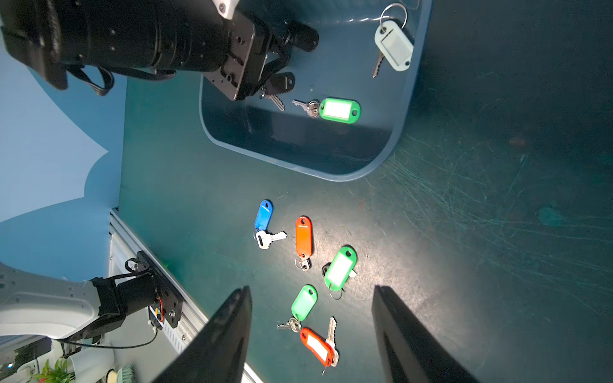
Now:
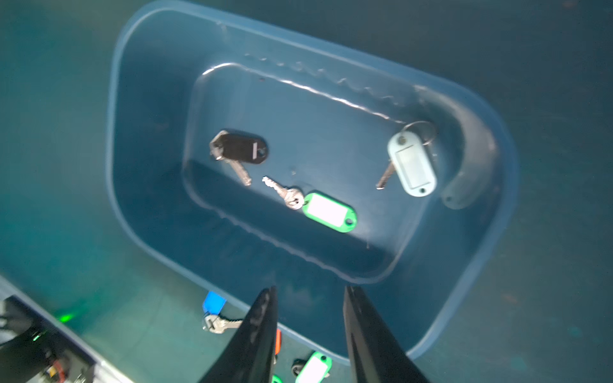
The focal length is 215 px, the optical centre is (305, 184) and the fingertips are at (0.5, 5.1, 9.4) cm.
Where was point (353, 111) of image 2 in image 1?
[348, 27]
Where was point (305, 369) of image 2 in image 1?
[332, 268]
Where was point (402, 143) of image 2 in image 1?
[384, 32]
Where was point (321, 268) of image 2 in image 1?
[340, 157]
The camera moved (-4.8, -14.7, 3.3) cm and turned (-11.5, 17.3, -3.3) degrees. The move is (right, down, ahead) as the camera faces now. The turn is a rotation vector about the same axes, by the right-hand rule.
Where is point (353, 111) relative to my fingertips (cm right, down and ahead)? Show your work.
Same point in image 1: (348, 27)
Lens distortion: small, but non-square pixels can throw off triangulation
Depth by eye: about 16.9 cm
Right of the camera: about 3.8 cm
Down from the camera: about -5.4 cm
From the fingertips = (right, down, depth) - fingertips = (3.8, -5.4, 16.9) - (0.5, 5.1, 9.4) = (3.3, -10.5, 7.5) cm
Would closing now pinch that exact spot? no
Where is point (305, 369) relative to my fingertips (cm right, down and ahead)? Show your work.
Same point in image 1: (332, 268)
Lens distortion: small
Without the rotation = (332, 268) rotated by (11.5, -17.3, 3.3) degrees = (263, 221)
Disparity in y = 221 - 369 = -148 px
Pixels from centre = 221 - 184 = 37 px
Depth = (focal length * move down - pixels from centre * move ahead) / disparity = (215 * (-14.7) - 37 * 3.3) / (-148) = (-3160.5 - 122.1) / (-148) = -3282.6 / (-148) = 22.2 cm
Right of the camera: about 0.0 cm
Down from the camera: about 17.8 cm
From the fingertips = (right, down, depth) - fingertips = (0.0, 17.8, 22.2) - (0.5, 5.1, 9.4) = (-0.5, 12.7, 12.8) cm
Would closing now pinch that exact spot? no
